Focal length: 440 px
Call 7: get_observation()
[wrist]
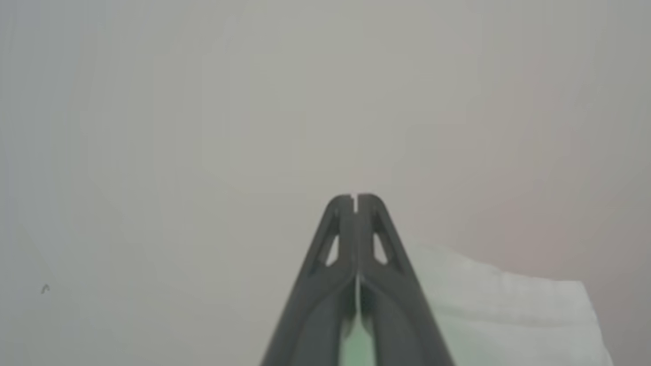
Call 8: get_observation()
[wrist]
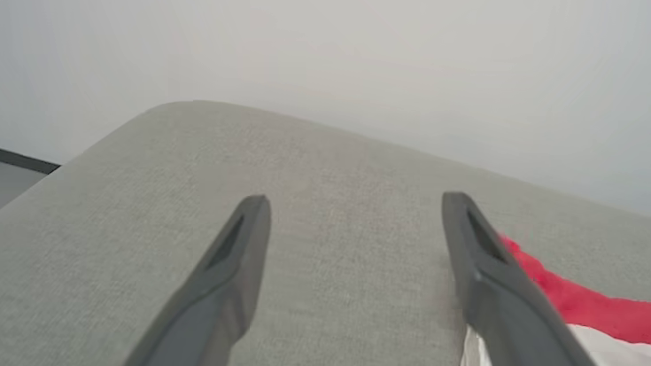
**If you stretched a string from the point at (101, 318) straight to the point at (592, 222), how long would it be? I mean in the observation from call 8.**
451 mm.

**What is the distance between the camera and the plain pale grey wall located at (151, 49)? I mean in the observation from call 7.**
323 mm.

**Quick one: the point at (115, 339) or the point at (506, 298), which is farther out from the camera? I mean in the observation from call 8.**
The point at (115, 339).

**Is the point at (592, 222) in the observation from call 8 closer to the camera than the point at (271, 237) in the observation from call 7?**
Nope.

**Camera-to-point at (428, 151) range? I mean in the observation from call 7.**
349 mm.

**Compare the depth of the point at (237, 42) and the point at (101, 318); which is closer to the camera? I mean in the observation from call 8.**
The point at (101, 318).

